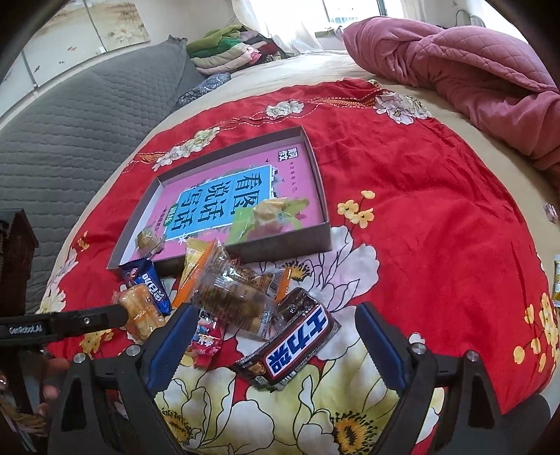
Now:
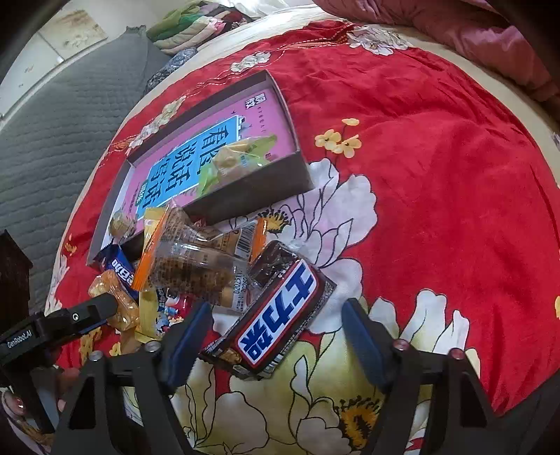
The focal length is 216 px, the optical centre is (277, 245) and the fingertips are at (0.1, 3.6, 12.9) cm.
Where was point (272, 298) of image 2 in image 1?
[296, 329]
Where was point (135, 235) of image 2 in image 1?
[171, 257]
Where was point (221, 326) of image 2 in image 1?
[243, 347]
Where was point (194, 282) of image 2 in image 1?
[231, 310]
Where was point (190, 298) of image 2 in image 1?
[221, 321]
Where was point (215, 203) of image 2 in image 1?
[250, 248]
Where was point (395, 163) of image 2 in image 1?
[397, 238]
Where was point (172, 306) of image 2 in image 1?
[204, 325]
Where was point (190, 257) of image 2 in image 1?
[233, 290]
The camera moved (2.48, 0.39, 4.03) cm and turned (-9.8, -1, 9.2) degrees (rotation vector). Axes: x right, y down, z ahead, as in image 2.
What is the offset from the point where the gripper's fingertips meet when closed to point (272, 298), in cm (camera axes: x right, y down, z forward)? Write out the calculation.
In image 1: (296, 329)
Lens distortion: too large to triangulate
Depth ≈ 10.1 cm
Right of the camera = (x - centre x) × depth / focal length = (272 - 277) × 10.1 / 216 = -0.2 cm
Down from the camera = (y - centre y) × depth / focal length = (298 - 245) × 10.1 / 216 = 2.5 cm
From the fingertips = (right, down, depth) - fingertips = (-0.2, 2.5, 10.1) - (0.1, 3.6, 12.9) = (-0.3, -1.1, -2.8) cm
Is that point where the fingertips would close? no
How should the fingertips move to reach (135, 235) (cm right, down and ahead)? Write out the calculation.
In image 1: (171, 257)
Lens distortion: too large to triangulate
Depth ≈ 16.5 cm
Right of the camera ≈ -12.9 cm
Down from the camera ≈ -0.9 cm
From the fingertips = (right, down, depth) - fingertips = (-12.9, -0.9, 16.5) - (0.1, 3.6, 12.9) = (-13.0, -4.5, 3.6) cm
Is that point where the fingertips would close? no
